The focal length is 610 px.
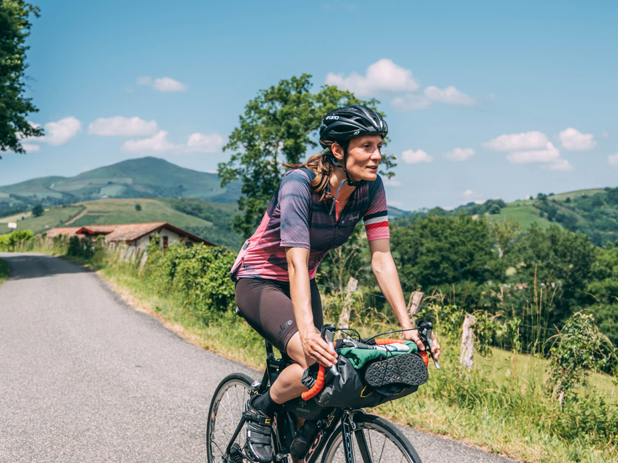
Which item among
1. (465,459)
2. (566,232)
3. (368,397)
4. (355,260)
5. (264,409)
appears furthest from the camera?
(566,232)

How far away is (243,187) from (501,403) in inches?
1568

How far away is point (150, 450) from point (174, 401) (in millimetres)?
1573

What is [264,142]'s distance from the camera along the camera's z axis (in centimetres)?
4471

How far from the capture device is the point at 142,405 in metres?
6.48

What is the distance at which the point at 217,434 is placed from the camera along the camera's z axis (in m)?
4.03

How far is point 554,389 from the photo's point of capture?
6.01 meters

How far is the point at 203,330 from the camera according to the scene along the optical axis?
37.0 ft

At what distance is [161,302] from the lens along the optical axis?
49.4 feet

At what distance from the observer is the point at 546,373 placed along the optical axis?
6210mm

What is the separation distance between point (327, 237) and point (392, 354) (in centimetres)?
81

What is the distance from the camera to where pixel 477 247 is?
63.8 metres

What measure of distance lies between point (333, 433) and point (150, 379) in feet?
17.3

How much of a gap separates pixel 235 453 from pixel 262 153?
41396 mm

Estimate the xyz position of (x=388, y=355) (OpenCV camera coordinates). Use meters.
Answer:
(0.34, 0.54, 2.60)

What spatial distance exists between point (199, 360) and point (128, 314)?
5.59 m

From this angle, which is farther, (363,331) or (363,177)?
(363,331)

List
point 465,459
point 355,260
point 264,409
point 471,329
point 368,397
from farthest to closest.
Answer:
point 355,260 → point 471,329 → point 465,459 → point 264,409 → point 368,397

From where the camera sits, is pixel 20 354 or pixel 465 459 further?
pixel 20 354

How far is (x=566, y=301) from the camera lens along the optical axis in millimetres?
59467

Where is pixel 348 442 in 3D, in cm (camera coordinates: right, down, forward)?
(19, 101, 286)

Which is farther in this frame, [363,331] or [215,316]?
[215,316]

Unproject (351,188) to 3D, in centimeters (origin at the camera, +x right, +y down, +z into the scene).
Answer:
(23, -22, 316)
